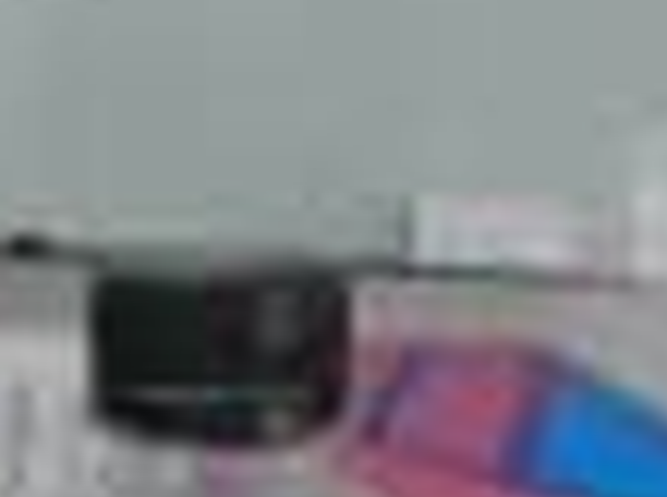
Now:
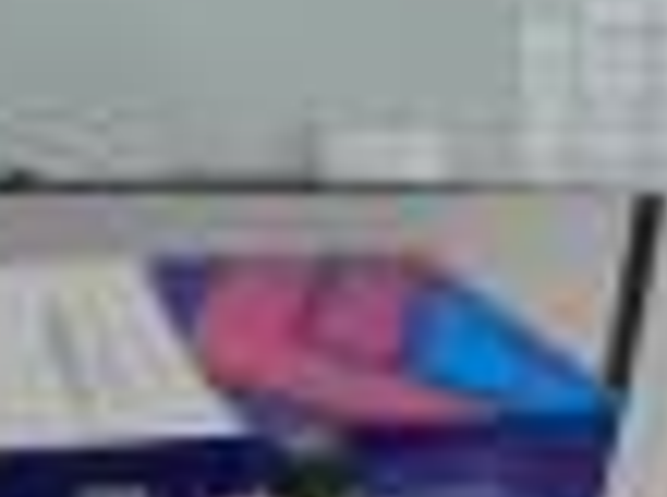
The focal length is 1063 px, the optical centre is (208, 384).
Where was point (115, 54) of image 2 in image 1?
[158, 100]
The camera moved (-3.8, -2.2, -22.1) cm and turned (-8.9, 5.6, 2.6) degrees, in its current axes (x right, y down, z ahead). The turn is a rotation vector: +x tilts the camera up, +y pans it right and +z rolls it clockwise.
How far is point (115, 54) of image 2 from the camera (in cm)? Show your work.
Match in image 1: (158, 100)
Lens distortion: too large to triangulate
Estimated depth ≈ 95.9 cm
